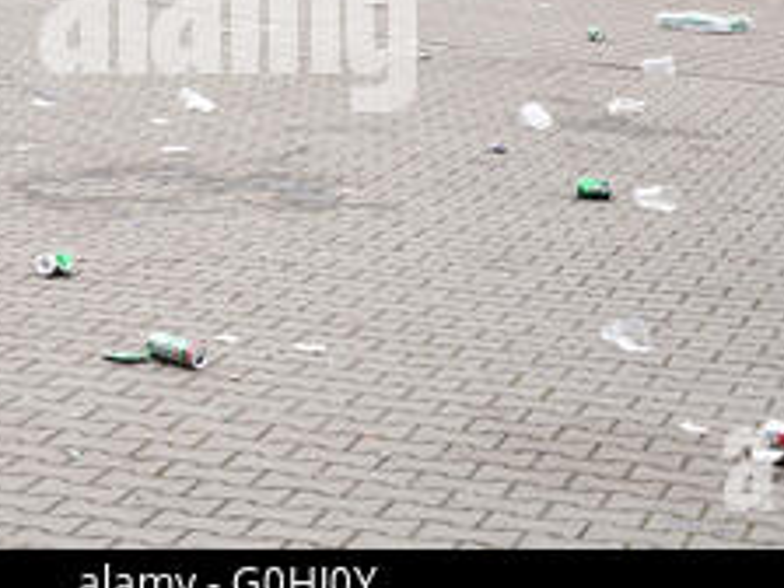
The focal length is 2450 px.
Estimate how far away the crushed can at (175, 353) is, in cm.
687.9
